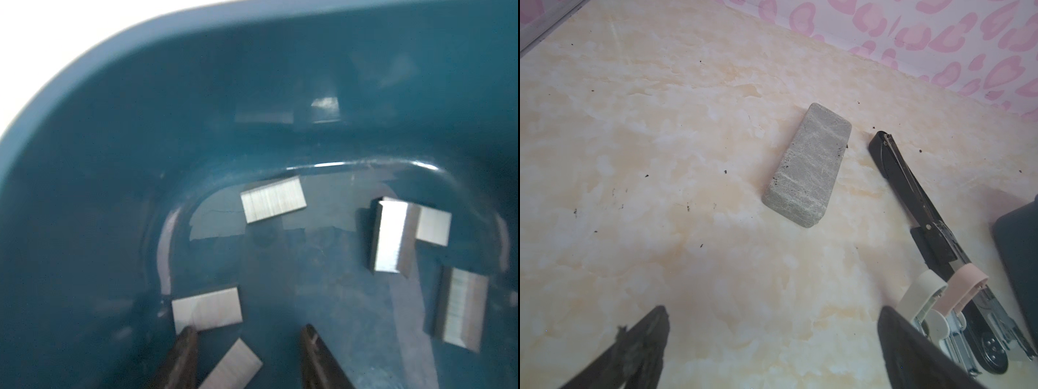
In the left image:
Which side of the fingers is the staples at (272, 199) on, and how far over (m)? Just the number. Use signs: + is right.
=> 0.013
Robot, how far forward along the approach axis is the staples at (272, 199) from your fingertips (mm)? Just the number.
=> 31
